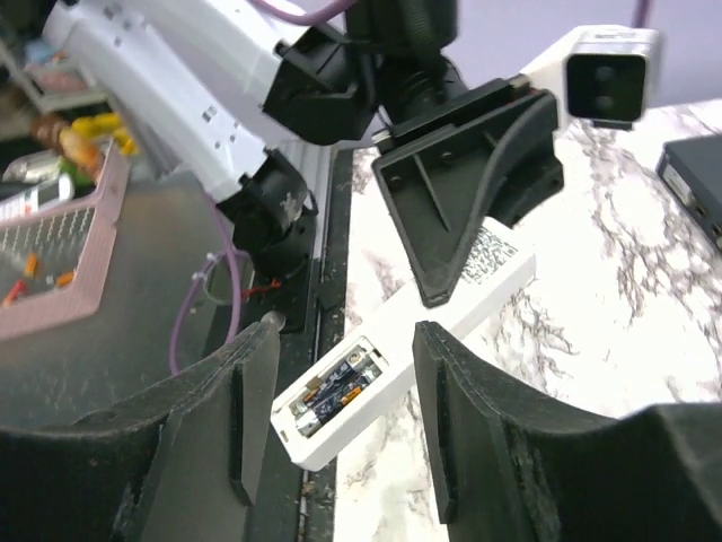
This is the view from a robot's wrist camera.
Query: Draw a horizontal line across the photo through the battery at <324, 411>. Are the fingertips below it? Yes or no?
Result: no
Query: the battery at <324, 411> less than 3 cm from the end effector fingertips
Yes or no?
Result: no
